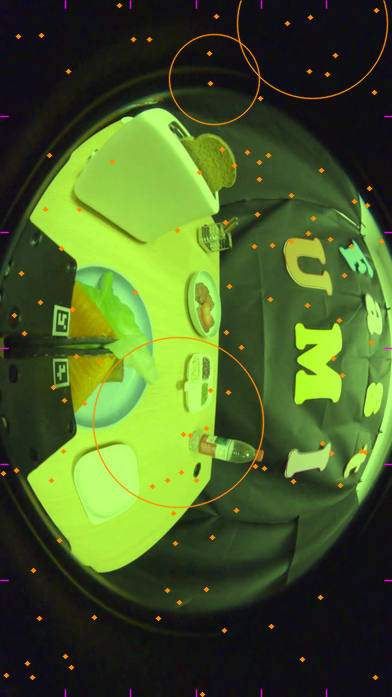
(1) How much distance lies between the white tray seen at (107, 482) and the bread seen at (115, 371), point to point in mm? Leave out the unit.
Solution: 190
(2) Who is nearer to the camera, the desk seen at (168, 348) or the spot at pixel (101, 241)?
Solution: spot at pixel (101, 241)
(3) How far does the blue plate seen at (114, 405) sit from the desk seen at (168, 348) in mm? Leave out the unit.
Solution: 198
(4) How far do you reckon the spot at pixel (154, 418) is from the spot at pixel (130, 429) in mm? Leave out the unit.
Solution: 76
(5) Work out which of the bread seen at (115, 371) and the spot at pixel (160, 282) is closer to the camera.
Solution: bread seen at (115, 371)
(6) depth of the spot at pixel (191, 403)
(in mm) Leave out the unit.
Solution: 461
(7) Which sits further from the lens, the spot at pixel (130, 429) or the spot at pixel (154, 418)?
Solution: spot at pixel (154, 418)
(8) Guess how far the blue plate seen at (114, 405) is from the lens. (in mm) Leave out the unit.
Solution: 216
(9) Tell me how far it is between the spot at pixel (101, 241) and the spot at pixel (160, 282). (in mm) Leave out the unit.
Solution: 176
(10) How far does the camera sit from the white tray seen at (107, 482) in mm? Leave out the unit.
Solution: 190
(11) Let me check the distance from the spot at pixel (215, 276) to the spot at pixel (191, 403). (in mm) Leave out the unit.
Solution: 503
